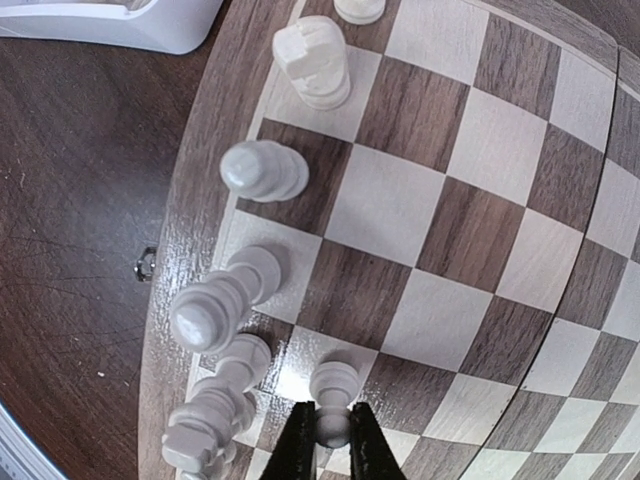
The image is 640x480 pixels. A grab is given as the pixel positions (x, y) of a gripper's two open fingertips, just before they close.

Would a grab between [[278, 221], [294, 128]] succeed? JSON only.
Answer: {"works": true}

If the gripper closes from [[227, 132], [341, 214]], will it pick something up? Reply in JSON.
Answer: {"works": true}

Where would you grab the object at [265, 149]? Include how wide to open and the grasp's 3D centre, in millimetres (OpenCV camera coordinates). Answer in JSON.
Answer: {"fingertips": [[217, 170], [345, 178]], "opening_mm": 37, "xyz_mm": [-13, -17, 92]}

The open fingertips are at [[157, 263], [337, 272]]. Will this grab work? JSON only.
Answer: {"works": true}

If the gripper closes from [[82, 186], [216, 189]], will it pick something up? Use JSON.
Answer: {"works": false, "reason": "misses"}

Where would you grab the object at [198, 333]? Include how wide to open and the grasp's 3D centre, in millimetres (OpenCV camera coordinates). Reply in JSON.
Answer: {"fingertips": [[168, 261], [318, 313]], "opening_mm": 46, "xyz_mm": [-24, 14, 91]}

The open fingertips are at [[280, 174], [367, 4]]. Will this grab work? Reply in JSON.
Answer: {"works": false, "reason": "blocked"}

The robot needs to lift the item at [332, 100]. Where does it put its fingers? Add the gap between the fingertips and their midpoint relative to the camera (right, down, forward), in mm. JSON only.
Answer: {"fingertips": [[264, 48], [381, 118]], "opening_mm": 41, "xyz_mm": [-1, -44, 89]}

